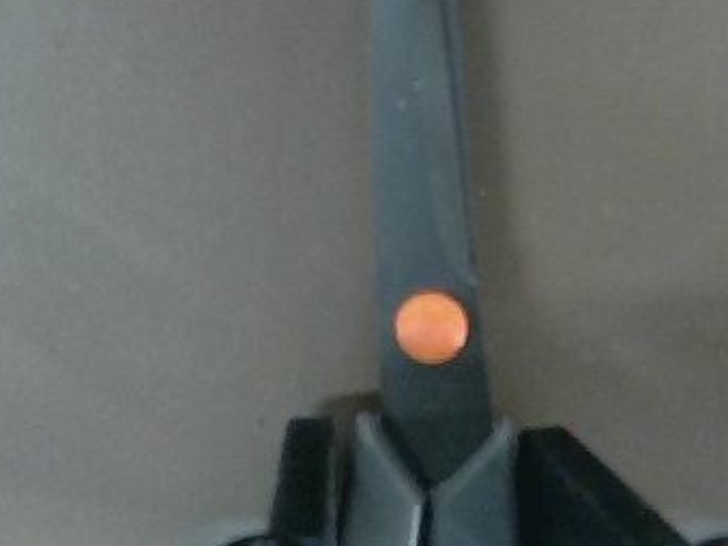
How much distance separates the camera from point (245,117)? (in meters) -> About 0.145 m
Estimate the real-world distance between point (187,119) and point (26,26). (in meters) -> About 0.027 m
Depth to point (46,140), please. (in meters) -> About 0.149 m
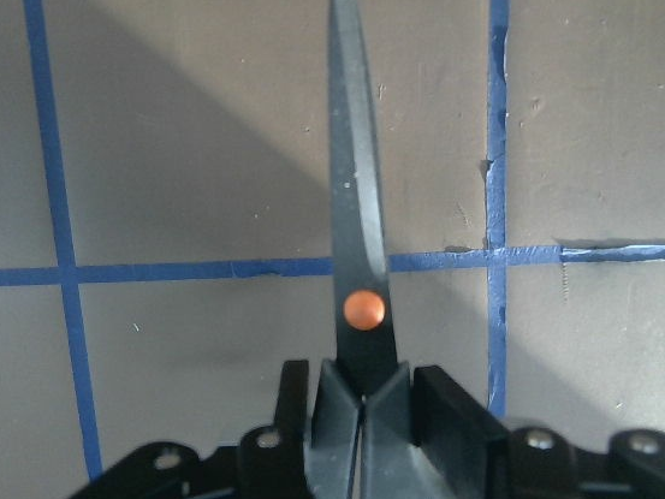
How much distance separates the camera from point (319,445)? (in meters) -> About 0.137 m
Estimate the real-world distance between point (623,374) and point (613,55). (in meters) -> About 0.176 m
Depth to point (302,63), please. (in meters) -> About 0.291 m
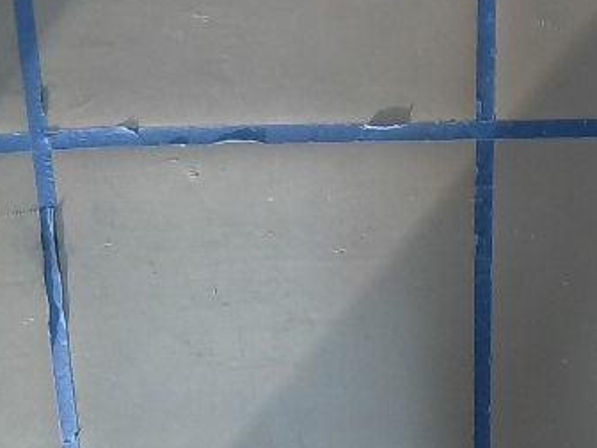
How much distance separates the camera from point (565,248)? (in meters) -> About 0.444 m
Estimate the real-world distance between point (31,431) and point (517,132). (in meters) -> About 0.322 m
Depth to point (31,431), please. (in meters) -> About 0.490 m
